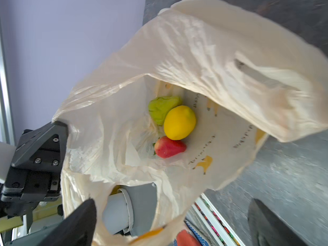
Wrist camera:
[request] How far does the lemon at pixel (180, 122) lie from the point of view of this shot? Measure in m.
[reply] 0.374
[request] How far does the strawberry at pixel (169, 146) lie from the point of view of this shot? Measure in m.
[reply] 0.406
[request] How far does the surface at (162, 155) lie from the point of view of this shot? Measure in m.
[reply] 0.415
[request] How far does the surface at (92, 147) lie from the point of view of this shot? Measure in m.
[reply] 0.272
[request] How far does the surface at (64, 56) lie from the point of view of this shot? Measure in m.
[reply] 0.569
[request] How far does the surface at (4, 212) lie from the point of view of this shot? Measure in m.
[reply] 0.290
